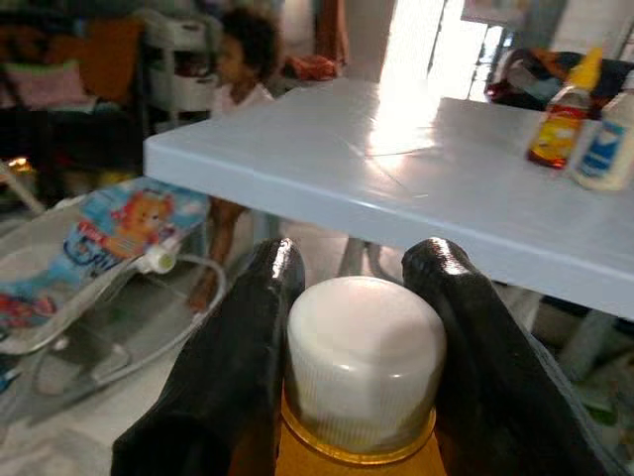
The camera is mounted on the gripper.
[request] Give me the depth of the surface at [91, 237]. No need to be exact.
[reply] 45 in
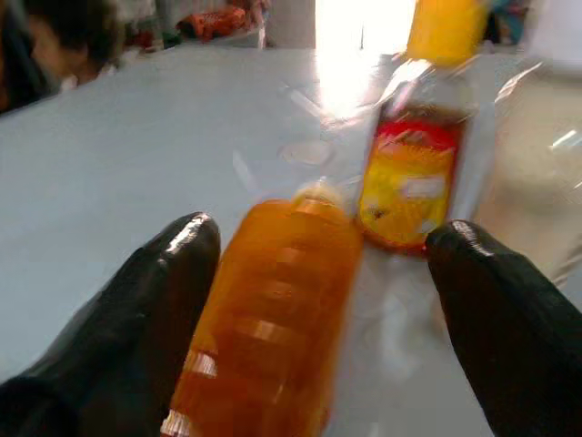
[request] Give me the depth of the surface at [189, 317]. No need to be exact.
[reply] 3 in
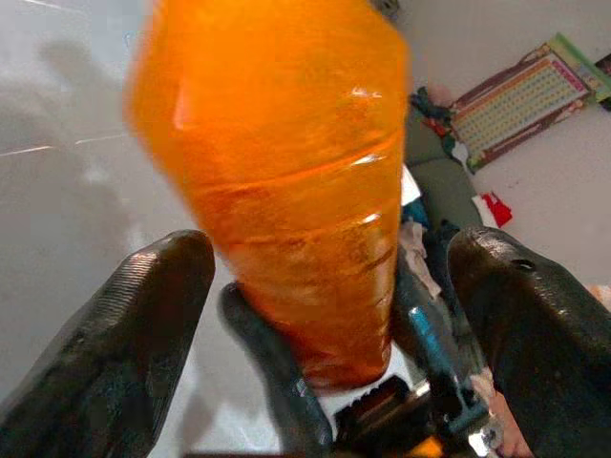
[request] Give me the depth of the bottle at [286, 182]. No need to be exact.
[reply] 3 in
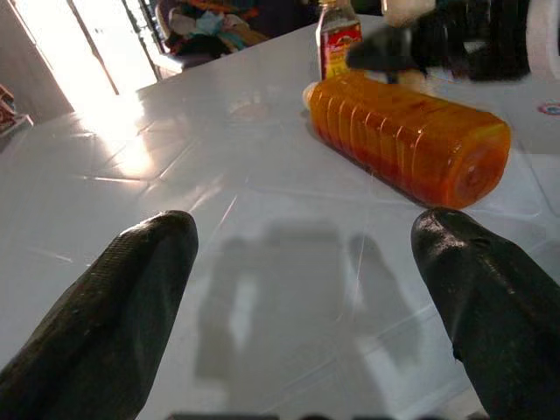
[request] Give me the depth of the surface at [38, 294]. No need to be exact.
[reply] 10 in
